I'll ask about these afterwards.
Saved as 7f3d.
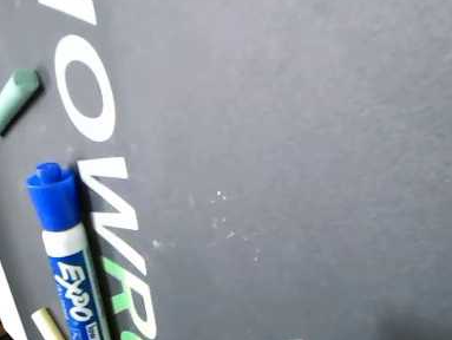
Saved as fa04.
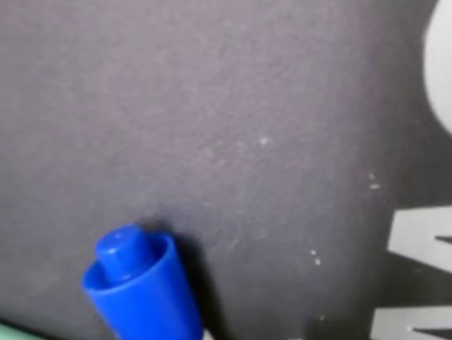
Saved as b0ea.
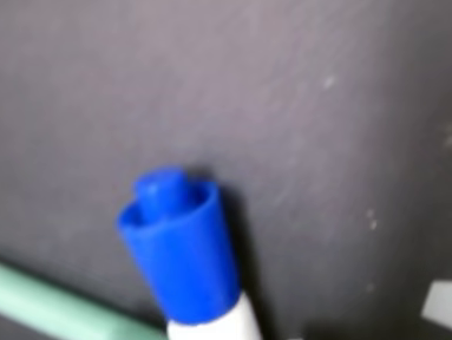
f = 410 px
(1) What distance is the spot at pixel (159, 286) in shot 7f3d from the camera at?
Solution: 164 mm.
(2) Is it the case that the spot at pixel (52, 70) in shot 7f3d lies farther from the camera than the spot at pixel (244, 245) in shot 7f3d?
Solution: Yep.
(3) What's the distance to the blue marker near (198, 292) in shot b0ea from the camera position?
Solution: 72 mm.
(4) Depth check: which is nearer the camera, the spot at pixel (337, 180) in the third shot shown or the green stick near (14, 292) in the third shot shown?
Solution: The spot at pixel (337, 180) in the third shot shown.
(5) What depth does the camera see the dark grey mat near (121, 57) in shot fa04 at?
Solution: 75 mm.
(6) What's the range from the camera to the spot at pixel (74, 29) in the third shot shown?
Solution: 75 mm.
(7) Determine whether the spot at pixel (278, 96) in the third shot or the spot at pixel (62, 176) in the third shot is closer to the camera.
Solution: The spot at pixel (278, 96) in the third shot.
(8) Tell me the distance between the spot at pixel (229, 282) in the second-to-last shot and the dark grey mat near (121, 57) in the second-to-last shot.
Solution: 52 mm.
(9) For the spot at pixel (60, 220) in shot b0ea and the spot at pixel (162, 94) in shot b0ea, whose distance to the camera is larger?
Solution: The spot at pixel (60, 220) in shot b0ea.
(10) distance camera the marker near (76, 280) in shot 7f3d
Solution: 192 mm.
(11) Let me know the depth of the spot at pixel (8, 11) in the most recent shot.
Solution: 78 mm.
